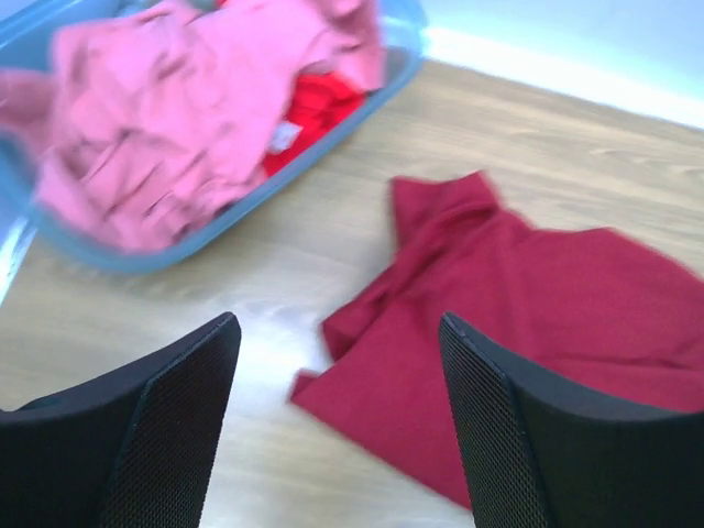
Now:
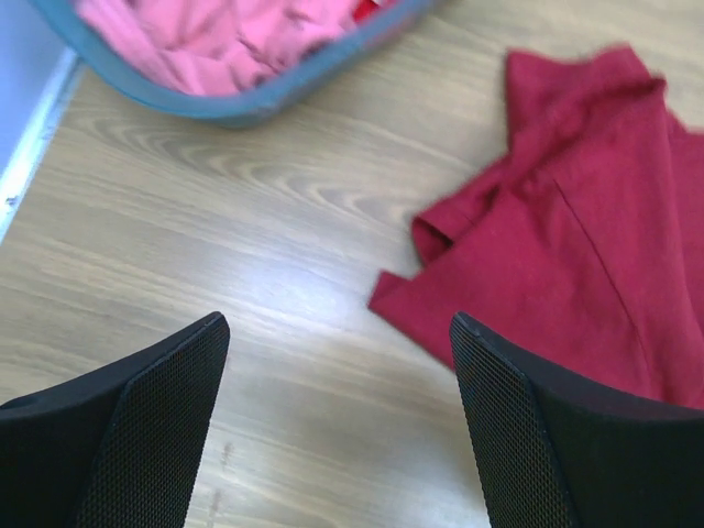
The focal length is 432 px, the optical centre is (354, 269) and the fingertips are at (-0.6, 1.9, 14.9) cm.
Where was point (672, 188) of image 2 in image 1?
[516, 287]
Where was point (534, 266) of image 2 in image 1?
[419, 358]
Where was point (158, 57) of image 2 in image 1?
[101, 223]
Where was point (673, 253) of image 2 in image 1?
[524, 339]
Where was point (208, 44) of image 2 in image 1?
[143, 204]
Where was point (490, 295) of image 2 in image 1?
[387, 383]
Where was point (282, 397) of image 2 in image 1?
[220, 487]
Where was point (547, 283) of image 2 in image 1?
[432, 369]
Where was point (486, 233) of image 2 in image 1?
[381, 332]
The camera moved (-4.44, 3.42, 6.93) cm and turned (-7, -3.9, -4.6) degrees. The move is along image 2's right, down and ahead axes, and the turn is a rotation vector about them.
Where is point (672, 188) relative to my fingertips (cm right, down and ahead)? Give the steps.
Match in image 1: (516, 287)
Lens distortion: small
Without the rotation = (516, 287) rotated by (7, 3.9, 4.6) degrees = (551, 248)
Parallax in x = 551 - 672 = -121 px
Pixels from centre = 551 - 354 = 197 px
Depth = (focal length · move right - pixels from centre · move ahead) / parallax = (432 · (-4.44) - 197 · 6.93) / (-121) = (-1918.08 - 1365.21) / (-121) = -3283.29 / (-121) = 27.1 cm
Right of the camera ≈ 20.2 cm
Down from the camera ≈ -5.2 cm
From the fingertips = (right, down, depth) - fingertips = (20.2, -5.2, 27.1) - (-0.6, 1.9, 14.9) = (20.8, -7.1, 12.2) cm
If I closed now, would that point be between the fingertips? no
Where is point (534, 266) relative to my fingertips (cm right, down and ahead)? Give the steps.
Match in image 1: (419, 358)
Lens distortion: small
Without the rotation = (419, 358) rotated by (7, 3.9, 4.6) degrees = (443, 311)
Parallax in x = 443 - 534 = -91 px
Pixels from centre = 443 - 354 = 89 px
Depth = (focal length · move right - pixels from centre · move ahead) / parallax = (432 · (-4.44) - 89 · 6.93) / (-91) = (-1918.08 - 616.77) / (-91) = -2534.85 / (-91) = 27.9 cm
Right of the camera = (x - centre x) · depth / focal length = (534 - 354) · 27.9 / 432 = 11.6 cm
Down from the camera = (y - centre y) · depth / focal length = (266 - 269) · 27.9 / 432 = -0.2 cm
From the fingertips = (right, down, depth) - fingertips = (11.6, -0.2, 27.9) - (-0.6, 1.9, 14.9) = (12.2, -2.1, 13.0) cm
If I closed now, would that point be between the fingertips? no
